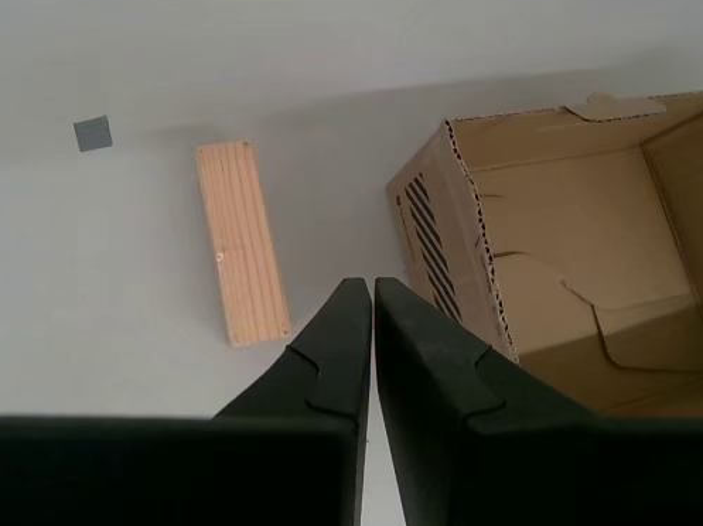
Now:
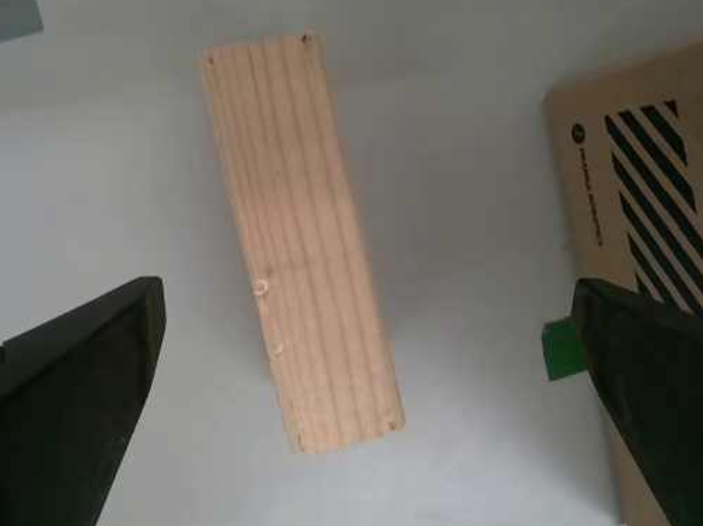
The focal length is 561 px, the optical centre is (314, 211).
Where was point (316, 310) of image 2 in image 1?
[246, 270]
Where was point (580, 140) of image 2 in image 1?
[399, 204]
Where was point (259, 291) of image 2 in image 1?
[218, 259]
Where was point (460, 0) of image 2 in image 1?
[337, 134]
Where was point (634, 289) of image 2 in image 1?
[428, 280]
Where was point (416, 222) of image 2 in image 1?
[313, 253]
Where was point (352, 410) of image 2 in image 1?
[264, 322]
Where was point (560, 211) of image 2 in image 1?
[399, 249]
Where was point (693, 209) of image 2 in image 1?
[435, 224]
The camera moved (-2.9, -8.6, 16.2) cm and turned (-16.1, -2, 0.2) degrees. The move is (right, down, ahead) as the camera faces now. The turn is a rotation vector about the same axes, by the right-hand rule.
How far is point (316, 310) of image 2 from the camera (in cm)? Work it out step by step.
In image 1: (246, 270)
Lens distortion: small
Without the rotation = (246, 270) rotated by (16.1, 2, -0.2) degrees = (265, 111)
Disparity in y = 111 - 310 = -199 px
Pixels from centre = 111 - 211 = -100 px
Depth = (focal length * move down - pixels from centre * move ahead) / disparity = (561 * (-8.6) - (-100) * 16.2) / (-199) = (-4824.6 - (-1620)) / (-199) = -3204.6 / (-199) = 16.1 cm
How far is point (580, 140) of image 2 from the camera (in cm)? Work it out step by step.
In image 1: (399, 204)
Lens distortion: small
Without the rotation = (399, 204) rotated by (16.1, 2, -0.2) degrees = (423, 41)
Disparity in x = 423 - 580 = -157 px
Pixels from centre = 423 - 314 = 109 px
Depth = (focal length * move right - pixels from centre * move ahead) / disparity = (561 * (-2.9) - 109 * 16.2) / (-157) = (-1626.9 - 1765.8) / (-157) = -3392.7 / (-157) = 21.6 cm
